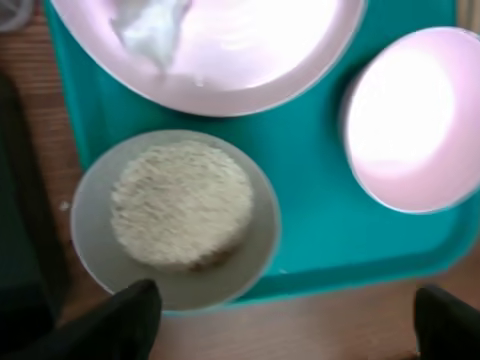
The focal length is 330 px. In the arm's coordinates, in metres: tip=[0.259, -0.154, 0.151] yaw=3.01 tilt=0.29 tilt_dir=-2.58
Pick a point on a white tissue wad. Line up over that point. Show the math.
White tissue wad: pixel (146, 23)
Where the gripper would land: (243, 176)
Offset right in the picture ≈ -0.056 m
Offset up in the picture ≈ 0.097 m
Picture right, in the arm's axes = (cos(yaw), sin(yaw)) = (cos(3.01), sin(3.01)) = (-0.991, 0.131)
Picture up, in the arm's axes = (-sin(yaw), cos(yaw)) = (-0.131, -0.991)
Move = offset right × picture right + offset up × picture up = -0.056 × (-0.991, 0.131) + 0.097 × (-0.131, -0.991) = (0.043, -0.103) m
New position = tip + move = (0.259, -0.154) + (0.043, -0.103) = (0.302, -0.257) m
Length of the move = √(0.043² + (-0.103)²) = 0.112 m
Already lined up (within 0.02 m)? 0.112 ≥ 0.02, so no
